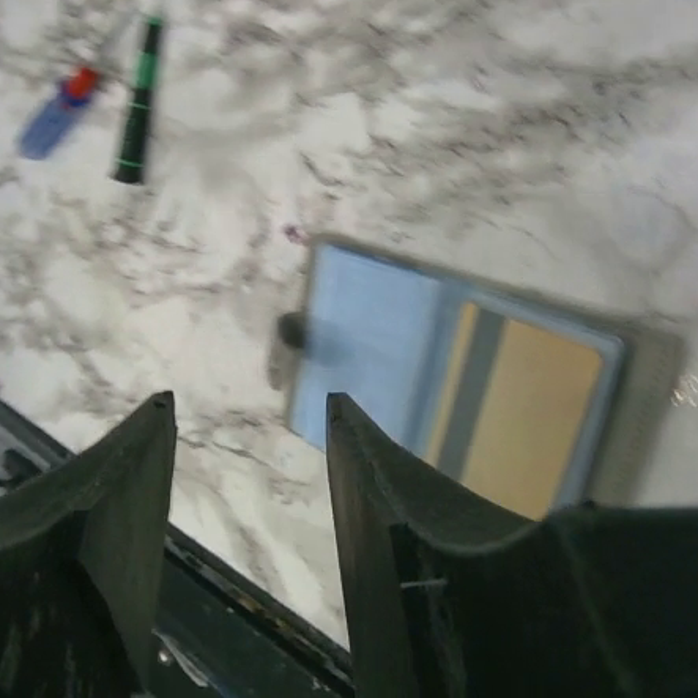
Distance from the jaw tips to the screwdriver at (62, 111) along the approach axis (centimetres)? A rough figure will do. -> around 31 centimetres
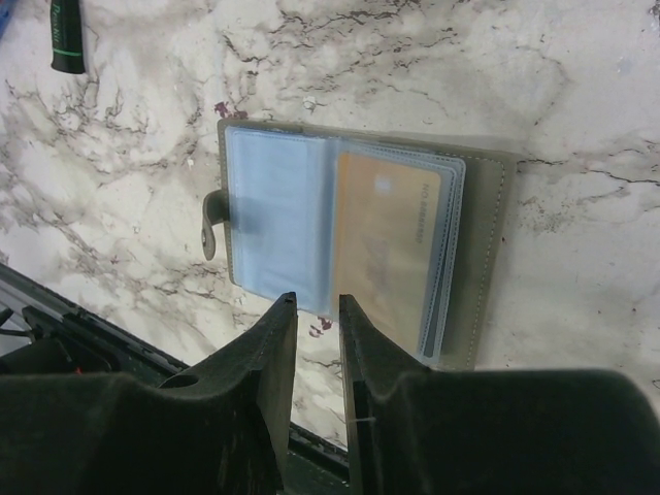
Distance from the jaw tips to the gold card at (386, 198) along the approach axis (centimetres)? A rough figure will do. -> around 5 centimetres
